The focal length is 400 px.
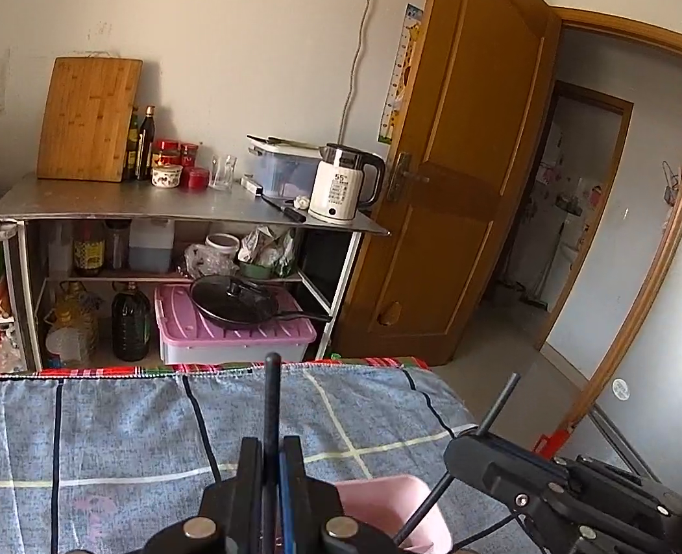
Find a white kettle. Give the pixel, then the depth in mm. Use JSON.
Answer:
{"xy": [345, 185], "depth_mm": 1180}

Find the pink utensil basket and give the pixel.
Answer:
(410,510)

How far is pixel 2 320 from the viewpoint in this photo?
2.621 feet

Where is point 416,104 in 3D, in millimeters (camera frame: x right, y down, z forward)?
(276, -596, 1276)

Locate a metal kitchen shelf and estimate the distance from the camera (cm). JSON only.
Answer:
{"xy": [176, 211], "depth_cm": 100.4}

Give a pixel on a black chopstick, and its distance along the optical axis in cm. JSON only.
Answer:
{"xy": [272, 419], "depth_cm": 12.5}

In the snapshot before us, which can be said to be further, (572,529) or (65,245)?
(65,245)

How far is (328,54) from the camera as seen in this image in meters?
1.398

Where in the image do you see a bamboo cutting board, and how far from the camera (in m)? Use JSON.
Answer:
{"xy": [92, 120], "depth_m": 1.050}

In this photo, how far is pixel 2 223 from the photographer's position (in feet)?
2.404

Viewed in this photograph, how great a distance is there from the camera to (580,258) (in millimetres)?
2492

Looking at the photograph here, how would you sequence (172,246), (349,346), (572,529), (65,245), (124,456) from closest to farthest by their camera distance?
(572,529)
(124,456)
(65,245)
(172,246)
(349,346)

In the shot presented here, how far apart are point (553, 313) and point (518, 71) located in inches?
73.63

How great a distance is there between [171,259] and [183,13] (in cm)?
90.9

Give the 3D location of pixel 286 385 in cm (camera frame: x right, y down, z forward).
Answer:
(-6.9, 13.9, 49.4)

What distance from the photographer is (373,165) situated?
3.998ft

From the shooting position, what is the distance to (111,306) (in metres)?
1.336

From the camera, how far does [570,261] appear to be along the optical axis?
353.2cm

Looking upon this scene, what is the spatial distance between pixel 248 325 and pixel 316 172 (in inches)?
21.79

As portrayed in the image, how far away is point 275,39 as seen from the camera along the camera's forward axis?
128.1 cm

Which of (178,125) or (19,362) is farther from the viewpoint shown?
(178,125)

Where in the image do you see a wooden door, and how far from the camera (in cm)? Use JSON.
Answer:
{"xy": [455, 159], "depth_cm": 146.1}

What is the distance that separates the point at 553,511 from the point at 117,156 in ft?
4.522
